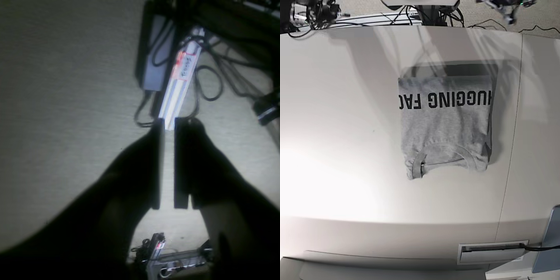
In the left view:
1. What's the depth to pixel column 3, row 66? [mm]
approx. 594 millimetres
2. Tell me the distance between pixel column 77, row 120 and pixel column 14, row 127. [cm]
approx. 17.9 centimetres
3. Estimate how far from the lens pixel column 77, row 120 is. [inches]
approx. 27.6 inches
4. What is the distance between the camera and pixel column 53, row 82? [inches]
approx. 24.6 inches
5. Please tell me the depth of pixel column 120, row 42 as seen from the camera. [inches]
approx. 22.2 inches
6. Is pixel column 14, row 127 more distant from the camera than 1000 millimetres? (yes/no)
no
